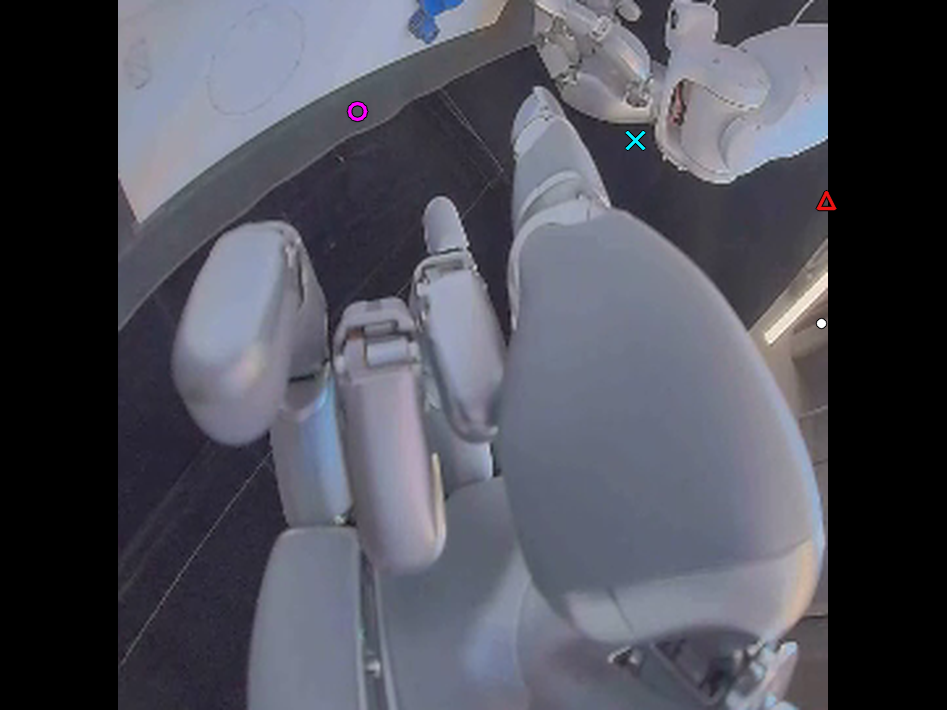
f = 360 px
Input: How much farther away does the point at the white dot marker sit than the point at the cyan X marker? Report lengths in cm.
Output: 77.4 centimetres
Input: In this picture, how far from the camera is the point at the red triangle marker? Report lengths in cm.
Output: 70.9 centimetres
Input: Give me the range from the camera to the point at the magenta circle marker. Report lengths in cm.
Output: 29.4 centimetres
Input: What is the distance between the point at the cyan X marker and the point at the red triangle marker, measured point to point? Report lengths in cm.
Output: 71.8 centimetres
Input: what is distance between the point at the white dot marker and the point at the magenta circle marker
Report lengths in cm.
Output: 279.1 centimetres
